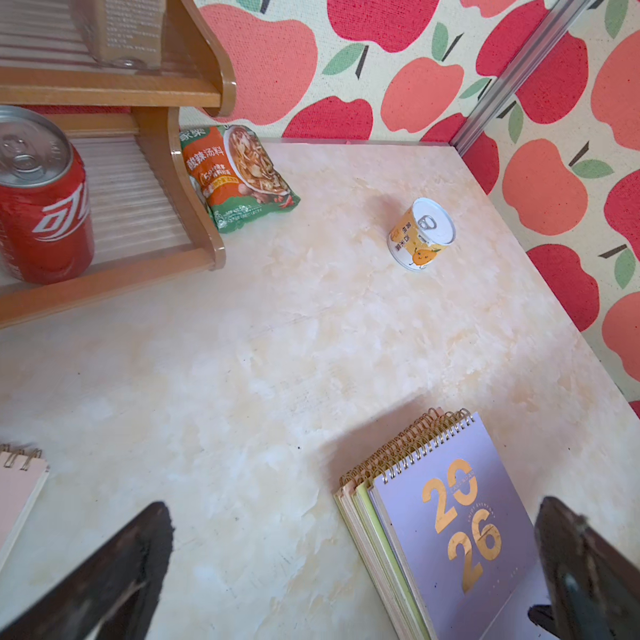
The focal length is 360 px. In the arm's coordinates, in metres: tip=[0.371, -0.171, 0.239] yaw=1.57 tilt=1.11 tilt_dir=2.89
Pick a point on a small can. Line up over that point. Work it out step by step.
Small can: at (14, 163)
Where the gripper would land: (210, 547)
Offset right in the picture ≈ -0.161 m
Offset up in the picture ≈ 0.169 m
Picture right, in the arm's axes = (cos(yaw), sin(yaw)) = (cos(1.57), sin(1.57)) = (0.001, 1.000)
Picture up, in the arm's axes = (-sin(yaw), cos(yaw)) = (-1.000, 0.001)
Move = offset right * picture right + offset up * picture up = -0.161 * (0.001, 1.000) + 0.169 * (-1.000, 0.001) = (-0.169, -0.161) m
Target = tip + move = (0.371, -0.171) + (-0.169, -0.161) = (0.202, -0.332) m
Length of the move = sqrt((-0.169)^2 + (-0.161)^2) = 0.233 m
Lined up before moving (within 0.02 m)? 0.233 >= 0.02, so no
